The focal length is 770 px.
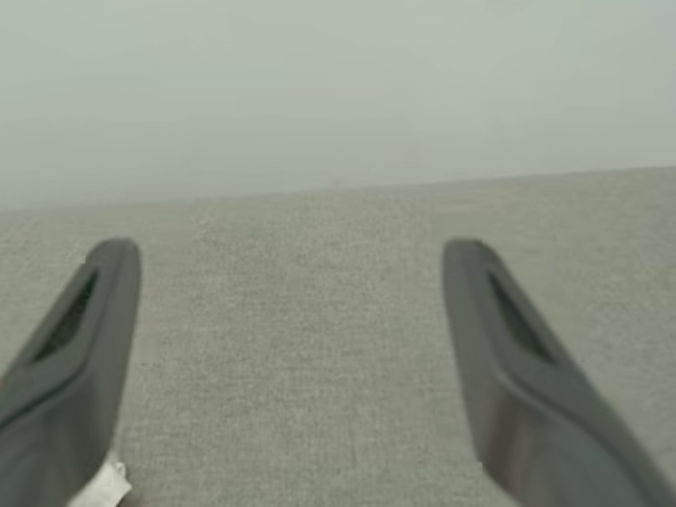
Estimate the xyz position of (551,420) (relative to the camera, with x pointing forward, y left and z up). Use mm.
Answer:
(80, -22, -17)

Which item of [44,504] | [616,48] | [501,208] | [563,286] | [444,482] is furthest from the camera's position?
[616,48]

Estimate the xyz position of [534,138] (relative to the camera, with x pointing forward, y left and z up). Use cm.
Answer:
(66.8, -16.9, 10.1)

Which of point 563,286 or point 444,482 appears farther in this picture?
point 563,286

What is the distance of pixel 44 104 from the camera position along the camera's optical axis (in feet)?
2.09

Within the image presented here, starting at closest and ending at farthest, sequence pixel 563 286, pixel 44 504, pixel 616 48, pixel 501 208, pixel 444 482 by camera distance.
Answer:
pixel 44 504
pixel 444 482
pixel 563 286
pixel 501 208
pixel 616 48

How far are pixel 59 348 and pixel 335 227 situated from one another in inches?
14.47

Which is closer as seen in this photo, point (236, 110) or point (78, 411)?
point (78, 411)

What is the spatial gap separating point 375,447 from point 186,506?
0.248 feet

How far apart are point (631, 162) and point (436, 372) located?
0.43 m

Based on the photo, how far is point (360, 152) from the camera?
670 mm

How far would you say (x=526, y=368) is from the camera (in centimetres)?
8.5

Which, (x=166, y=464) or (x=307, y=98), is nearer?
(x=166, y=464)

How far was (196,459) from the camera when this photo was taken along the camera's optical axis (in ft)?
0.98

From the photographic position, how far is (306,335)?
35.8 cm

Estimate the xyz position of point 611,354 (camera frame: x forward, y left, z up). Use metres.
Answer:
(0.343, -0.119, -0.044)

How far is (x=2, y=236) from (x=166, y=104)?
21.8 cm

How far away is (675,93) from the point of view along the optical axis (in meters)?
0.65

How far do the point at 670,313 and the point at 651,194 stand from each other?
0.13 meters

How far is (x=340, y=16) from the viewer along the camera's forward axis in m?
0.60

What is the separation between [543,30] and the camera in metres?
0.62

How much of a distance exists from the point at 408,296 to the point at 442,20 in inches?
12.37

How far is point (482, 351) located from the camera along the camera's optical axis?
0.295ft
